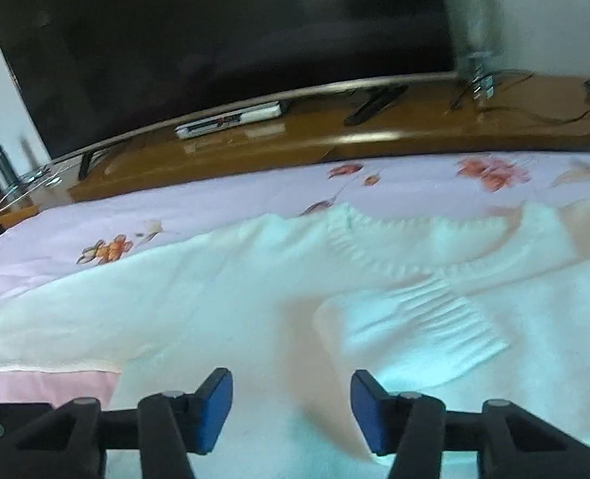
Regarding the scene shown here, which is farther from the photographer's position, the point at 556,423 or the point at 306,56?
the point at 306,56

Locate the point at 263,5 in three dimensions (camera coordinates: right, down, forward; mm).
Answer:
(-65, -499, 744)

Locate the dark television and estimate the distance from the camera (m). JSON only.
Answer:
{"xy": [222, 20], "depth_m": 0.783}

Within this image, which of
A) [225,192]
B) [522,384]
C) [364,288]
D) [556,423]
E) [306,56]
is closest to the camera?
[556,423]

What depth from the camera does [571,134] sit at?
0.57m

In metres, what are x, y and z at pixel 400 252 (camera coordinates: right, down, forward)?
(0.077, 0.009, 0.285)

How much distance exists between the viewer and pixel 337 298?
0.842ft

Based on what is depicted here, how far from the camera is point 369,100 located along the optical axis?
0.80m

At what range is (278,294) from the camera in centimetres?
27.8

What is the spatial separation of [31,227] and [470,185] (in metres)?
0.63

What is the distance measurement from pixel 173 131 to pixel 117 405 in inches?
36.45

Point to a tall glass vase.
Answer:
(476, 25)

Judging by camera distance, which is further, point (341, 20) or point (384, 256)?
point (341, 20)

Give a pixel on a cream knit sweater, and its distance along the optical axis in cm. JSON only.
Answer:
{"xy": [206, 295], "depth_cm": 29.7}

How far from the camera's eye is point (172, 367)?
0.793ft

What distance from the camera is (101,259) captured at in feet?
1.31

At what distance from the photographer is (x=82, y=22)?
834 millimetres

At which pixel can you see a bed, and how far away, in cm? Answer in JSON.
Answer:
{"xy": [249, 198], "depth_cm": 42.5}

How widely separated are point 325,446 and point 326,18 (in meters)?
0.79

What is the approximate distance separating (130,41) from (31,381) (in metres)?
0.87

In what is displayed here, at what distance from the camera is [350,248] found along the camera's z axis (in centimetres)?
30.2
